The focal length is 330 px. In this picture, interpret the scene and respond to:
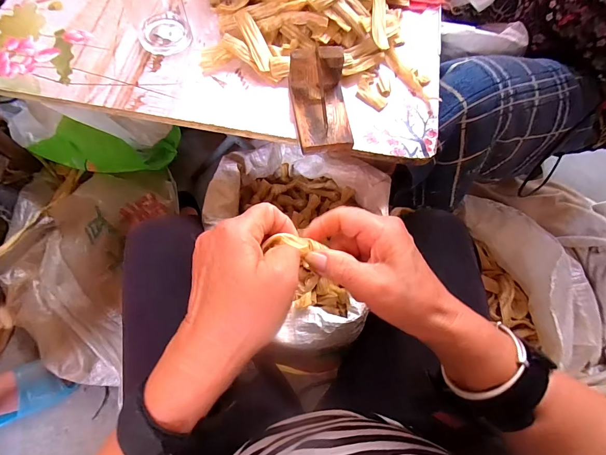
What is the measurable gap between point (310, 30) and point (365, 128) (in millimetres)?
161

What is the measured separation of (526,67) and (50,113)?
0.76m

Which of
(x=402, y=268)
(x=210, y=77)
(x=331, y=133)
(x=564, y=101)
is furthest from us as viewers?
(x=564, y=101)

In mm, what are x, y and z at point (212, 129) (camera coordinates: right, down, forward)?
(-109, -119, 395)

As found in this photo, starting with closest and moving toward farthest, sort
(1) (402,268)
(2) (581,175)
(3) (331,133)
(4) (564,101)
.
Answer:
1. (1) (402,268)
2. (3) (331,133)
3. (4) (564,101)
4. (2) (581,175)

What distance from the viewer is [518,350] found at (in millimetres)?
235

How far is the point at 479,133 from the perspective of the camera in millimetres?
473

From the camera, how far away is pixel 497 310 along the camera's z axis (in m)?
0.64

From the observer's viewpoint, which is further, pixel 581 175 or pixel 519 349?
pixel 581 175

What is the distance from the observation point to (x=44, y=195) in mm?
777

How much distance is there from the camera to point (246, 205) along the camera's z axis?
0.53 m

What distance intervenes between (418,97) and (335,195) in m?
0.18

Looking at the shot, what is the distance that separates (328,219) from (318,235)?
15 mm

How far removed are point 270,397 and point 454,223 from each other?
1.118 ft

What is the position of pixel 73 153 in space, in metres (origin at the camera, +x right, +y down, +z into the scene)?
(-0.471, -0.152, 0.667)

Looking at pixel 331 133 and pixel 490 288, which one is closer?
pixel 331 133

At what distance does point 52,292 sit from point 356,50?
0.65m

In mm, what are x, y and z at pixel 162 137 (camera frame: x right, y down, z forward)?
(-302, -192, 697)

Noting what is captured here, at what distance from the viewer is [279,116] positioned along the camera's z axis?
40.5 cm

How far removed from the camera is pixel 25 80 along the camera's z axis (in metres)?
0.40

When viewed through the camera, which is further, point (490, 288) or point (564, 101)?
point (490, 288)

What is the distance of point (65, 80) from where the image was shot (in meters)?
0.40

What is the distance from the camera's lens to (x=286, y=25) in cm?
42.6
